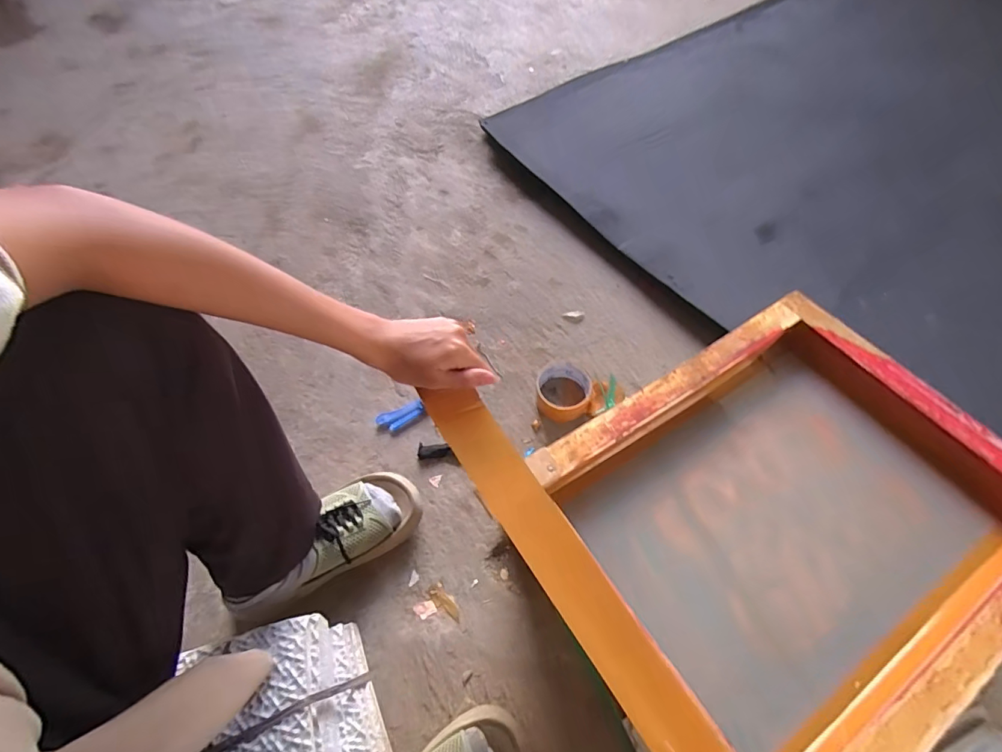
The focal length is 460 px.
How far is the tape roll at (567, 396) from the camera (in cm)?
80.5
